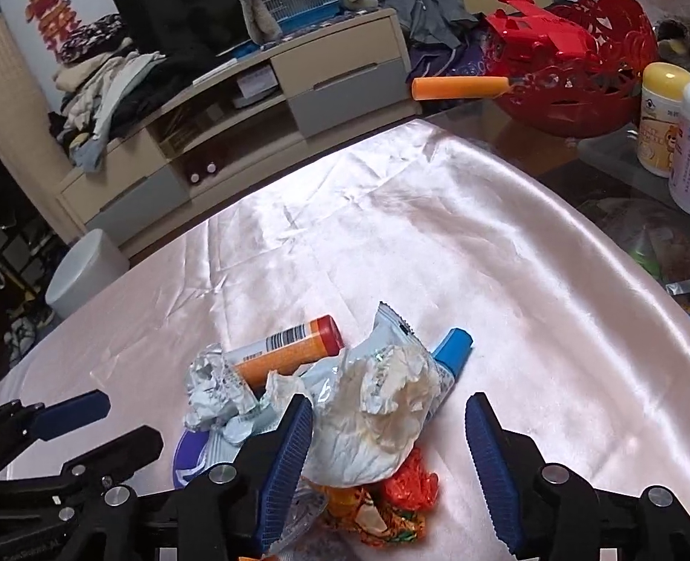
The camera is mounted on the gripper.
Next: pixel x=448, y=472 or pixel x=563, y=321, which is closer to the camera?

pixel x=448, y=472

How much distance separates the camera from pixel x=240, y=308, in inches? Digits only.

11

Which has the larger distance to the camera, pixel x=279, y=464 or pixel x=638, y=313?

pixel x=638, y=313

